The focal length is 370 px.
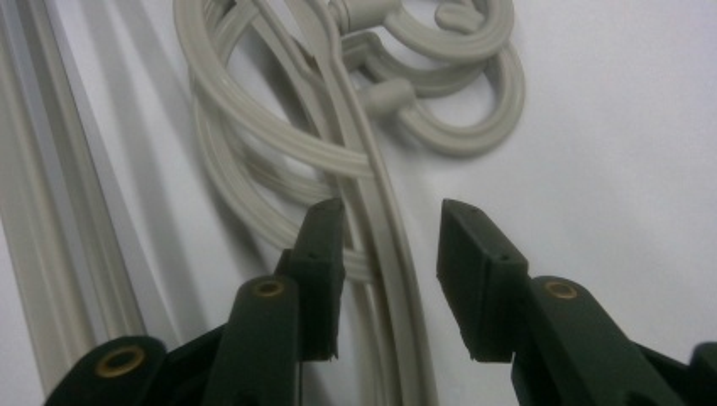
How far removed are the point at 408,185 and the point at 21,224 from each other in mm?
149

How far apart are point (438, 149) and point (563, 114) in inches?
2.33

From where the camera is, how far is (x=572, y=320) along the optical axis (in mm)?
60

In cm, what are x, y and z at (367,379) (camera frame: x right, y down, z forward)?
(0.4, 6.2, 12.9)

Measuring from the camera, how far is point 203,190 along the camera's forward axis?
0.480 ft

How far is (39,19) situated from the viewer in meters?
0.164

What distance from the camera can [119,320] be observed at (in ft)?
0.410

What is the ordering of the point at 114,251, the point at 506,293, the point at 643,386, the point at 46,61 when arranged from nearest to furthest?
the point at 643,386 → the point at 506,293 → the point at 114,251 → the point at 46,61

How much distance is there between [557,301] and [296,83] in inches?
4.48

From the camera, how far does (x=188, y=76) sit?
159 millimetres

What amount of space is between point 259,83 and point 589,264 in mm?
153

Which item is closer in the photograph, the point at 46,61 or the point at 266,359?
the point at 266,359

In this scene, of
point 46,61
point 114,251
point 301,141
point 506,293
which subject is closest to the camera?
point 506,293

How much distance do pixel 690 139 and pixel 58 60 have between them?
276 millimetres

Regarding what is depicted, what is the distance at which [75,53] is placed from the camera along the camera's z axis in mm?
161

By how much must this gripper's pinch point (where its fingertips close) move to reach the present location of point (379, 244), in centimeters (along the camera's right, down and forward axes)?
(-0.2, 0.4, 0.1)

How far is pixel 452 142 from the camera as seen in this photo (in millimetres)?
149

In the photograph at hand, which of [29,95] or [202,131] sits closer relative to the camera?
[202,131]

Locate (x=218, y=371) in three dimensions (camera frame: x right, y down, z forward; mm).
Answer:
(-19, 23, 51)

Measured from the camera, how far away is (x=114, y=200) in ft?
0.475

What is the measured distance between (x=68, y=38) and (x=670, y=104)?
0.268 metres

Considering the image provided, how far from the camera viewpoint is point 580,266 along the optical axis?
142 millimetres

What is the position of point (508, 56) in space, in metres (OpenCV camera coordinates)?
(0.067, -0.066, 0.162)

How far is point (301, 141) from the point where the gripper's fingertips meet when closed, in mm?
38

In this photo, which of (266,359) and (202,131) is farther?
(202,131)

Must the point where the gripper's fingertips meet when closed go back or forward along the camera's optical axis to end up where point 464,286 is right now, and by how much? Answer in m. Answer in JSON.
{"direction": "back", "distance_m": 0.029}

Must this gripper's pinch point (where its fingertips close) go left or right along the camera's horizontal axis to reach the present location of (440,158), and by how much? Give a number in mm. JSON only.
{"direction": "right", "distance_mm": 26}
